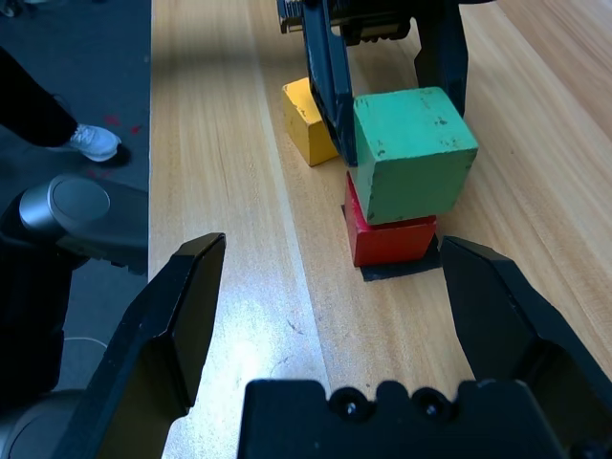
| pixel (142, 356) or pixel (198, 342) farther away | Pixel (198, 342) |
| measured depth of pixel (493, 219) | 22.4 centimetres |
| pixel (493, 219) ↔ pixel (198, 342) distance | 19.4 centimetres |
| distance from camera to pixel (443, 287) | 20.6 centimetres |
